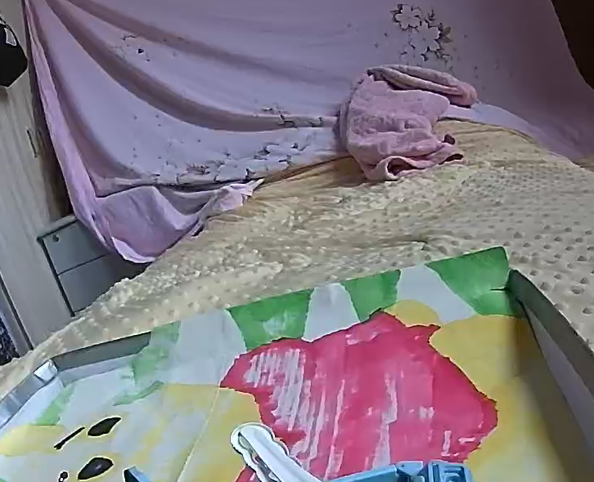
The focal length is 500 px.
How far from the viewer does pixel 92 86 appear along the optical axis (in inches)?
59.49

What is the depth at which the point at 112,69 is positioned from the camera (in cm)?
154.5

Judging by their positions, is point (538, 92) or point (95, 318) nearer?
point (95, 318)

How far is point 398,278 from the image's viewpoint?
30.5 centimetres

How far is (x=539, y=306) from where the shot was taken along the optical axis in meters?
0.24

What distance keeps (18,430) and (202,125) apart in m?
1.24

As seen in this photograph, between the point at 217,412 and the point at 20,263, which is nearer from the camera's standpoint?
the point at 217,412

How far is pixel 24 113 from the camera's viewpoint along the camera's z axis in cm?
146.7

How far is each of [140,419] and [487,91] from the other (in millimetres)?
1480

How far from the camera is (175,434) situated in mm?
257

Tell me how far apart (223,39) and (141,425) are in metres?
1.51

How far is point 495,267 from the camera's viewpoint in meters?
0.29

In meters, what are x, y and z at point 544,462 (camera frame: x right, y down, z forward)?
(0.093, 0.078, 0.157)

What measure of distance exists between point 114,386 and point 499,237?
36.0cm

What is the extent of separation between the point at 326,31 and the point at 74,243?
1007mm

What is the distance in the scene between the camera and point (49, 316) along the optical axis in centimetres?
137.1

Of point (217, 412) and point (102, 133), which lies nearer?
point (217, 412)

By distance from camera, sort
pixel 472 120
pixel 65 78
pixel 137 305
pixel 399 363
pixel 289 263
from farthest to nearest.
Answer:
pixel 65 78 > pixel 472 120 > pixel 289 263 > pixel 137 305 > pixel 399 363

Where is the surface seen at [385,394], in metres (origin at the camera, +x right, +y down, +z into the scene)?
(0.044, 0.076, 0.240)

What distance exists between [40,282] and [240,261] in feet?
3.33

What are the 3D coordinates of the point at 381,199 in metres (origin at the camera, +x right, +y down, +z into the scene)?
(0.132, -0.068, 0.793)

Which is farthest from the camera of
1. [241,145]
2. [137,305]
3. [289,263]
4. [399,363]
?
[241,145]

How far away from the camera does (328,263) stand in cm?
52.1
